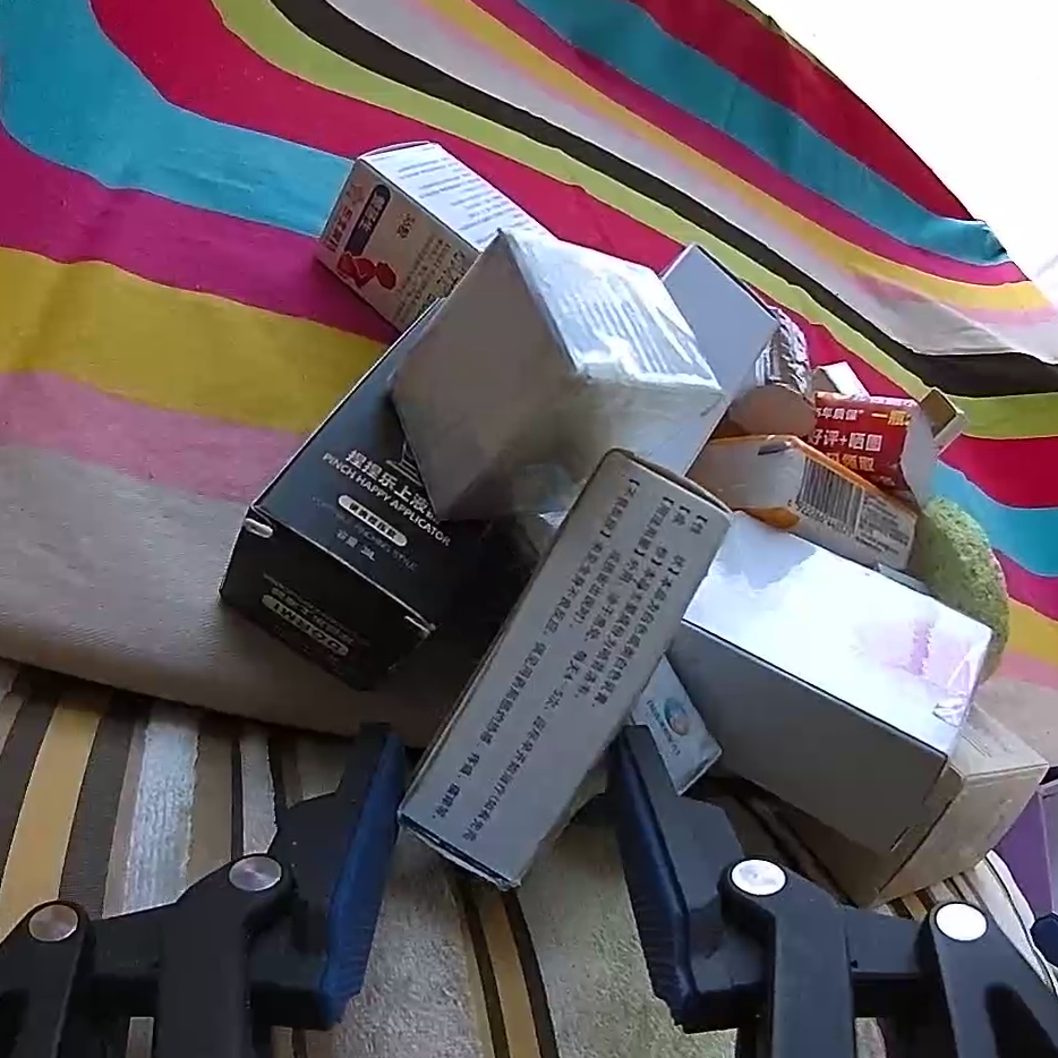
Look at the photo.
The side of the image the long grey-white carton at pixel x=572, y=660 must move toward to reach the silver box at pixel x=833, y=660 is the right.
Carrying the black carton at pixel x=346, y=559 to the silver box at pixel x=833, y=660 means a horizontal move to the right in the frame.
